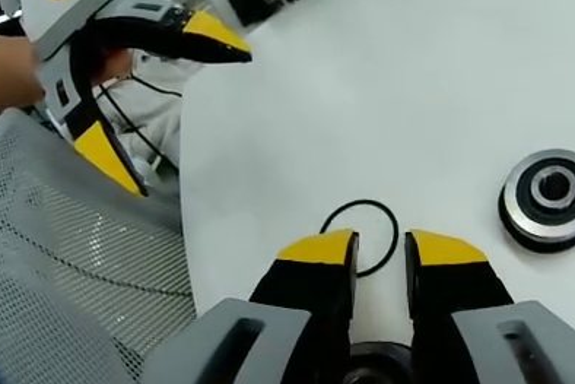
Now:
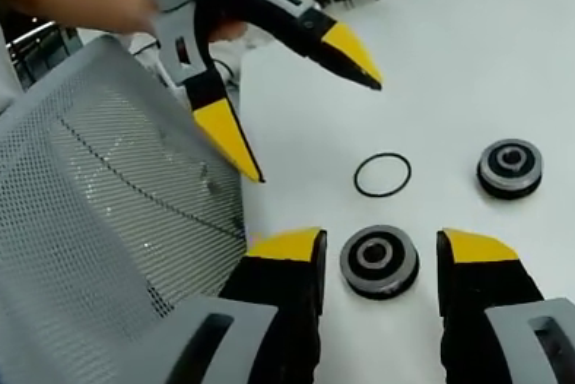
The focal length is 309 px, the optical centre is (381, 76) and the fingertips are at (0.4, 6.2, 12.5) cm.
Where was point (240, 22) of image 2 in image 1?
[122, 51]
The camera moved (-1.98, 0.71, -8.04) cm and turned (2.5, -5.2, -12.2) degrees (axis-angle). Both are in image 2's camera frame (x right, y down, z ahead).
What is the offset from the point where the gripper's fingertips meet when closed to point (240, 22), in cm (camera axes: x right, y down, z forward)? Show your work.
Same point in image 1: (122, 51)
Lens distortion: too large to triangulate
Estimated depth ≈ 22.4 cm
Right of the camera ≈ -11.2 cm
Down from the camera ≈ -4.3 cm
Offset = (right, down, depth) - fingertips = (-11.2, -4.3, 22.4) - (0.4, 6.2, 12.5) = (-11.6, -10.5, 9.9) cm
Between the fingers? no
